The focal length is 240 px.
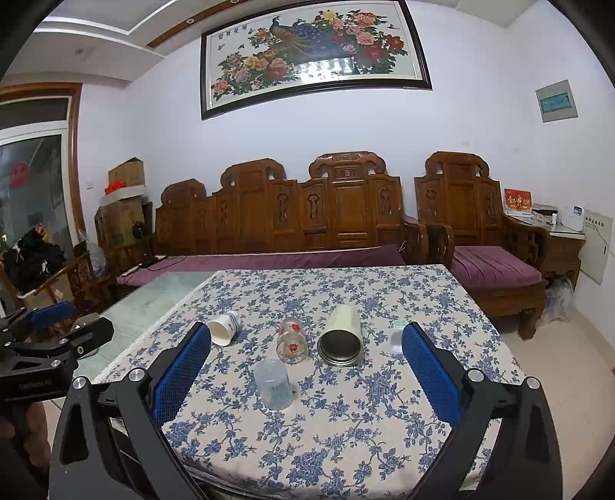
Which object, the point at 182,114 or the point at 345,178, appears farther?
the point at 182,114

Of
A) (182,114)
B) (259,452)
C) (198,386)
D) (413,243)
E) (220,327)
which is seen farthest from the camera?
(182,114)

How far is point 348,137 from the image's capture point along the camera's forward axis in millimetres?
1470

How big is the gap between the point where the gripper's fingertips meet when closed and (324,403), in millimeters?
317

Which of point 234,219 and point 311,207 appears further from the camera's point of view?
point 234,219

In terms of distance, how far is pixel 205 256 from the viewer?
5.666 feet

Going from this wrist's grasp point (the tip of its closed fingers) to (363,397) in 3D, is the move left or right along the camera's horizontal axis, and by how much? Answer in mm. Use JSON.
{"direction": "right", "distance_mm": 101}

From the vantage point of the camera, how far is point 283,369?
0.354m

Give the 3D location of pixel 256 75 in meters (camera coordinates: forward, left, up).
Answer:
(1.418, 0.393, 1.438)

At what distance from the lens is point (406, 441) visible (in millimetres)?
255

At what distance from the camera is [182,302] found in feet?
2.527

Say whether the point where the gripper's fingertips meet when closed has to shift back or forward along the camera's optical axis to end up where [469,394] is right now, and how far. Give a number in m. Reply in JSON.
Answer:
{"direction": "back", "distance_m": 0.072}

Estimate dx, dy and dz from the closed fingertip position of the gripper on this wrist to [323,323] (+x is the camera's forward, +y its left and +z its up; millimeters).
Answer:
(476, -44, -131)

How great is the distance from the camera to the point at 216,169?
68.35 inches

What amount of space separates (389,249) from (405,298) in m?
0.805

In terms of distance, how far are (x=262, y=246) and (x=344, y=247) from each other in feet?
1.941

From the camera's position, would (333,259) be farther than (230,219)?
No

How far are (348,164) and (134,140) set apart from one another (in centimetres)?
223.5

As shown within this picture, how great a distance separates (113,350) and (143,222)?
71.55 inches

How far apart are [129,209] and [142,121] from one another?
0.987m

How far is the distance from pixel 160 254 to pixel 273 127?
1.514 meters

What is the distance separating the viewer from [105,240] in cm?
154.4

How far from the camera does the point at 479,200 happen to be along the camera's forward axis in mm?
1296

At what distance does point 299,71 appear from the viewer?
1.356 metres

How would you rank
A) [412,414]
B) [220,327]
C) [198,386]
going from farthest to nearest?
[220,327] → [198,386] → [412,414]

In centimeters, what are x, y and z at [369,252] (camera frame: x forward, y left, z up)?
(141.8, -39.1, 4.0)

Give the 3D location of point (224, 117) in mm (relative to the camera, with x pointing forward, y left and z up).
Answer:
(1587, 660, 1147)
